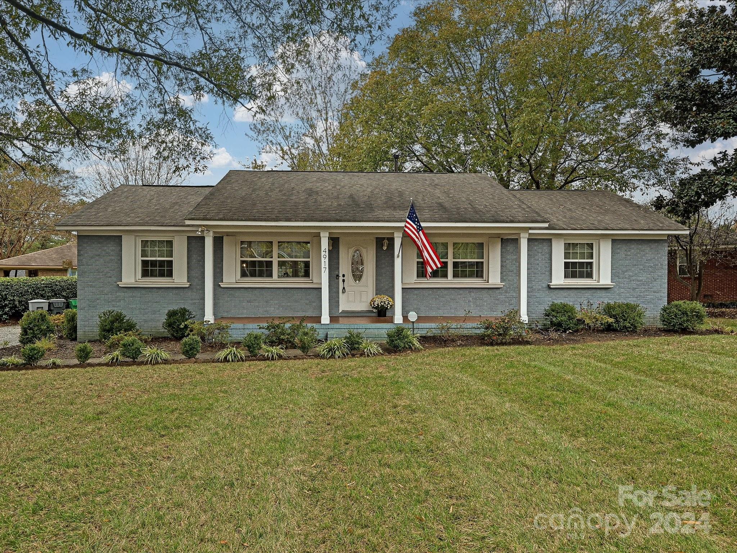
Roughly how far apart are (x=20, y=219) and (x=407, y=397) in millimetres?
32304

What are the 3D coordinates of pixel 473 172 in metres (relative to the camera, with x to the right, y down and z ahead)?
(5.40, -5.36, 20.36)

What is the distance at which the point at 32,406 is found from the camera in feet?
18.3

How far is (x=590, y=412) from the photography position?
5.14 meters

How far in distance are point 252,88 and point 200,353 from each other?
5.86m

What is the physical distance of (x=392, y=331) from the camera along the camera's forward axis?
9125 millimetres

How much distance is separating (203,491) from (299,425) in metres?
1.60

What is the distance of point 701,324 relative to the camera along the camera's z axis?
10.9m

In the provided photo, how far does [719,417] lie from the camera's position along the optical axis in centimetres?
492

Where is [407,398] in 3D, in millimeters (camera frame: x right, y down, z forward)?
(580, 1798, 5820)

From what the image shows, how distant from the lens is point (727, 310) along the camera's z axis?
15.6m

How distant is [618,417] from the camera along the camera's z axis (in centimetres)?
498

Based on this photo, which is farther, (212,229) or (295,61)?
(212,229)

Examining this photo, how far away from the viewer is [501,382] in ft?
21.4

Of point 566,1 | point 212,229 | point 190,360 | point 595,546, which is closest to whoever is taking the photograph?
point 595,546

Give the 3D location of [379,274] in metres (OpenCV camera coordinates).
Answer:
(0.33, -0.06, 11.59)

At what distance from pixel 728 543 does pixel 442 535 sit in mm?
1969

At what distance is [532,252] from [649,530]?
9.59 meters

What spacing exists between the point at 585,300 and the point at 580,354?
4055mm

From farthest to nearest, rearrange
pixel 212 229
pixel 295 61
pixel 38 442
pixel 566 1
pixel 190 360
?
pixel 566 1 > pixel 212 229 > pixel 190 360 > pixel 295 61 > pixel 38 442

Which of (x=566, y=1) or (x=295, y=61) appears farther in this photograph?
(x=566, y=1)

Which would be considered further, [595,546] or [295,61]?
[295,61]

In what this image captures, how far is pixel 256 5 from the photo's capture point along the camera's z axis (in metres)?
6.27
